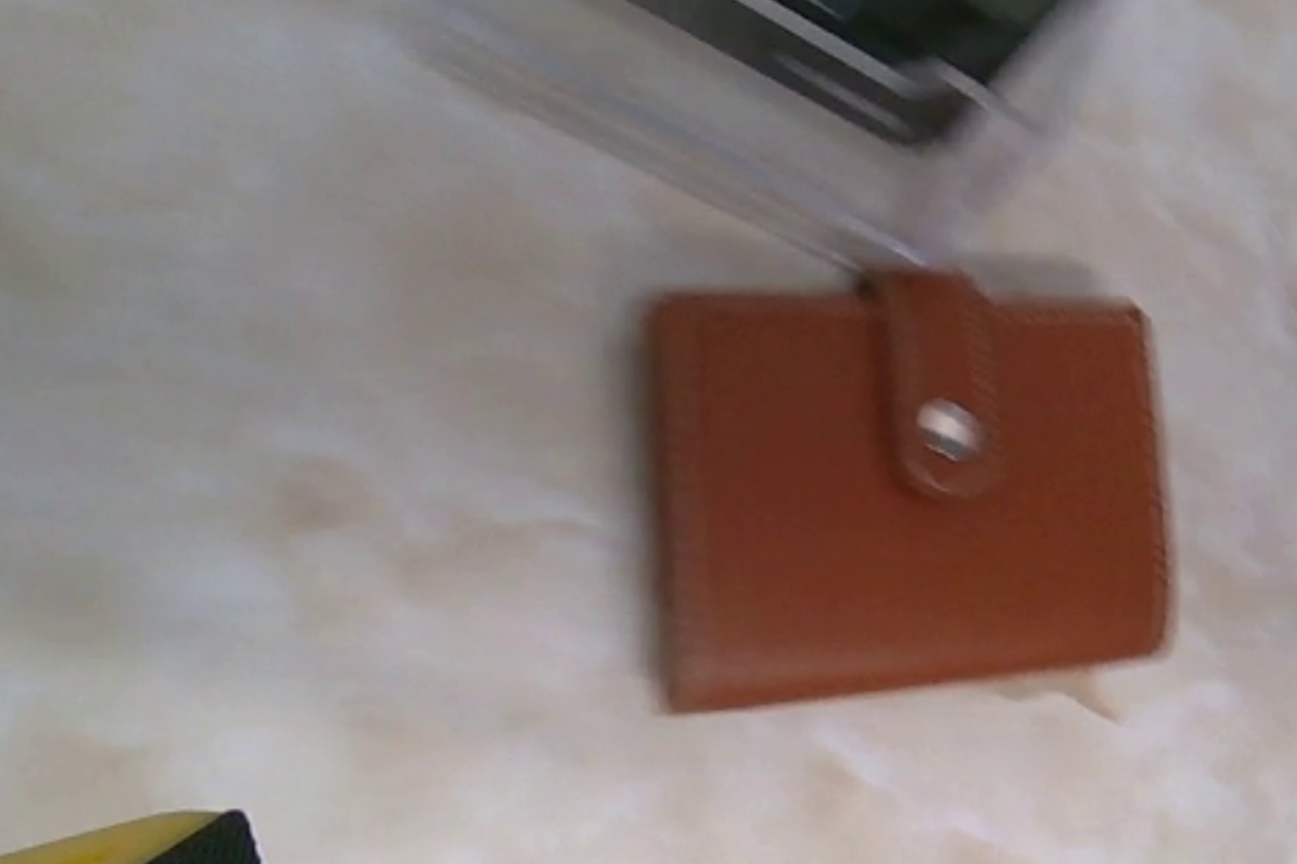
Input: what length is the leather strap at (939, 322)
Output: 4.3 centimeters
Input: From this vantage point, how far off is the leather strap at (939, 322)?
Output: 20.1 centimeters
